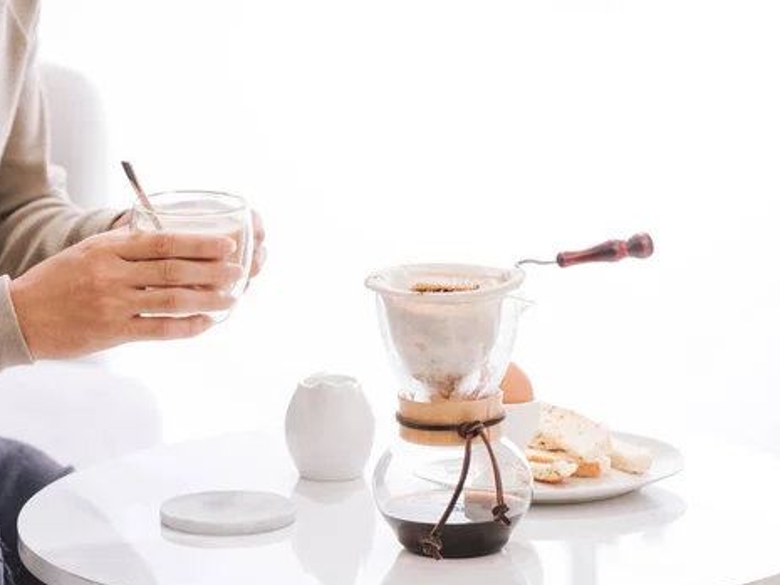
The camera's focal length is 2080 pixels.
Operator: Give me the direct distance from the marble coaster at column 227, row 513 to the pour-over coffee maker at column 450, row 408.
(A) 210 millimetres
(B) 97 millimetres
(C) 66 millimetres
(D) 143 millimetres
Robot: (A)
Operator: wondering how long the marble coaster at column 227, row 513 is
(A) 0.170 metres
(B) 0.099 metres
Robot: (B)
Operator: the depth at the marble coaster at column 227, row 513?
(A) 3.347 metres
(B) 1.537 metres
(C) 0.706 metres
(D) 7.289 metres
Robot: (B)
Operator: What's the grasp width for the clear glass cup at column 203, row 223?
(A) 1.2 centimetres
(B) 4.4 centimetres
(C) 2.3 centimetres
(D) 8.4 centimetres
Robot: (D)
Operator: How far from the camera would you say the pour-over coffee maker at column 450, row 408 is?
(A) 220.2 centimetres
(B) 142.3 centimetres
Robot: (B)
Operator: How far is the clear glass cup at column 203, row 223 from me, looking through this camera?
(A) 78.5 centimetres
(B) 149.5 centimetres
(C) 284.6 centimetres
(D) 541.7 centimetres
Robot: (B)
